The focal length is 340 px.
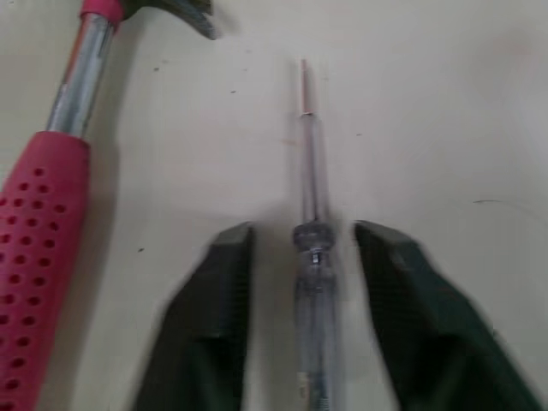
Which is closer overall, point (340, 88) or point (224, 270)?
point (224, 270)

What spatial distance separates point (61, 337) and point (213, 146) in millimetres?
70

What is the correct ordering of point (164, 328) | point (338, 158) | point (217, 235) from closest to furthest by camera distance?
point (164, 328) → point (217, 235) → point (338, 158)

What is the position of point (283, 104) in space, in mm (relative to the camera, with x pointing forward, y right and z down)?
(118, 4, -36)

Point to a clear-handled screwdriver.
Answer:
[312, 179]

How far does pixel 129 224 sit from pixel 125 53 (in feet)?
0.203

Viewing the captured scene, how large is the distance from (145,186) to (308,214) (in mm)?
52

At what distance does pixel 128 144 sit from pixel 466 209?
0.115 meters

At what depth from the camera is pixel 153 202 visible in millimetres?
103

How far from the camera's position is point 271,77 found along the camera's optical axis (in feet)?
0.396

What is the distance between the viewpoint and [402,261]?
7.1 centimetres

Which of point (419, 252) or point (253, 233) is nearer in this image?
point (419, 252)

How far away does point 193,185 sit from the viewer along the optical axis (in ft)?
0.348

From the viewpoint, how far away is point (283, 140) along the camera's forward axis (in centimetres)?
11.4

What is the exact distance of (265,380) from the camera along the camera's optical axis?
9.2 cm

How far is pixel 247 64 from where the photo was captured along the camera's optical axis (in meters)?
0.121

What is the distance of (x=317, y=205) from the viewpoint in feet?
0.330

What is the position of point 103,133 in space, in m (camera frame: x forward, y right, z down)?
(0.106, -0.054, -0.024)
